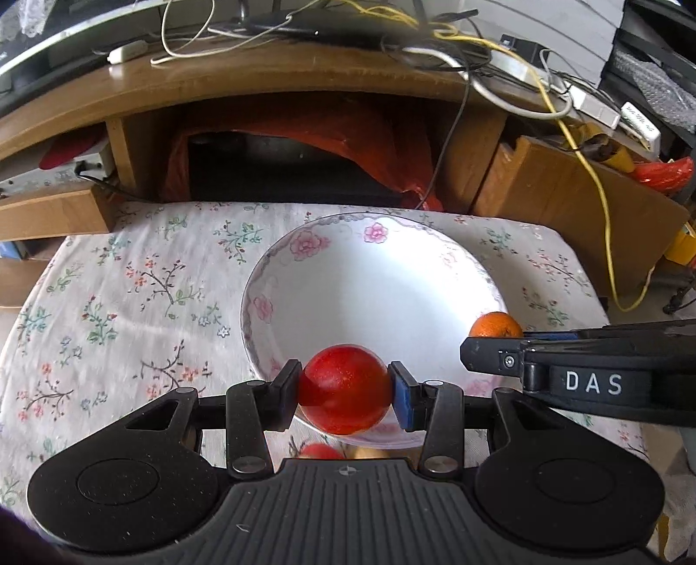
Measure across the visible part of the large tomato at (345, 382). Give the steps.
Physical size ≈ 3.7 cm
Endpoints: (345, 344), (345, 434)
Size in the image = 434 − 344 = 90 px
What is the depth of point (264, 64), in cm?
21.7
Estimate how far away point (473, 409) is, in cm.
9.1
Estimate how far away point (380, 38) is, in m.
0.29
